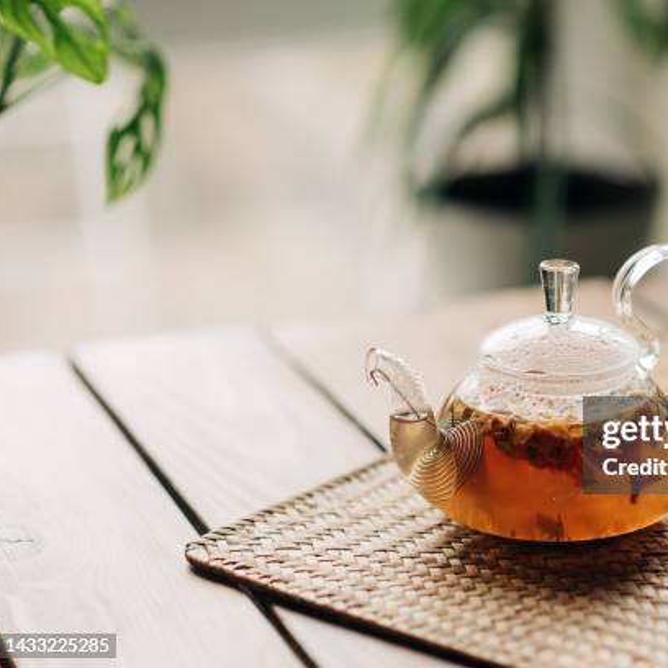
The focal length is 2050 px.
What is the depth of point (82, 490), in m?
1.098
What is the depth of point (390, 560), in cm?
99.5
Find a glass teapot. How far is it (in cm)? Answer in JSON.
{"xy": [542, 411], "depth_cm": 96.2}
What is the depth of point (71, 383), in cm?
126.7
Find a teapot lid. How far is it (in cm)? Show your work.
Pixel: (562, 343)
Opposite edges: (491, 333), (640, 357)
Apparent size = sqrt((640 - 491)^2 + (357 - 333)^2) = 151 px
Real size: about 7.2 cm
Distance from the camera = focal length * real size / apparent size = 2050 * 7.2 / 151 = 97.7 cm
